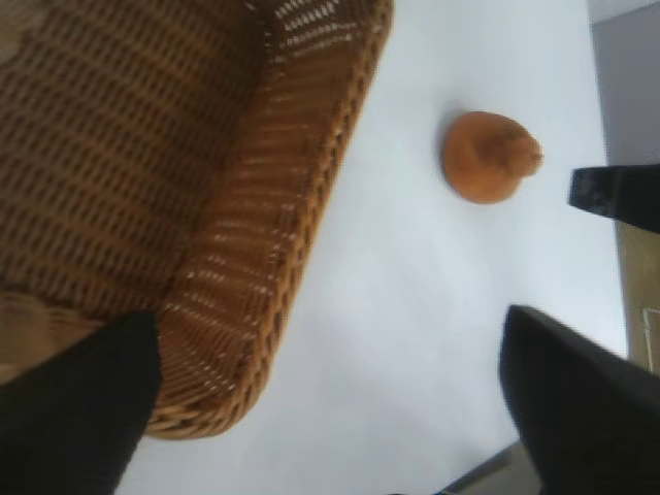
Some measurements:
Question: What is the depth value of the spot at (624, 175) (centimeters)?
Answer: I'd say 26.7 centimeters.

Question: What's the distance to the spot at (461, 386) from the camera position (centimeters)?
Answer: That's 50.2 centimeters.

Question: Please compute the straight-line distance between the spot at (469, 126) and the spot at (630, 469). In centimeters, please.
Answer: roughly 43.3 centimeters

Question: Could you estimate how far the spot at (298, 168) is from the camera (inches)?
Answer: Approximately 11.5 inches.

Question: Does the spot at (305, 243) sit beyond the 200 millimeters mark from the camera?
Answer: yep

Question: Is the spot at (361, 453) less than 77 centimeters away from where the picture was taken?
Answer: yep

